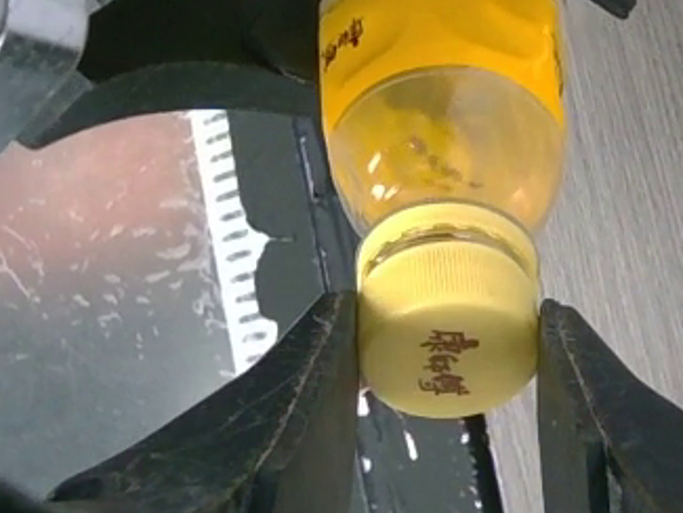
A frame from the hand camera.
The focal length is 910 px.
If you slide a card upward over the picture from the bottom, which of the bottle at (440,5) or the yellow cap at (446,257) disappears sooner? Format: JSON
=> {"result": "the yellow cap"}
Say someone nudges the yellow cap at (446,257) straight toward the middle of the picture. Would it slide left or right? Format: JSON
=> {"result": "left"}
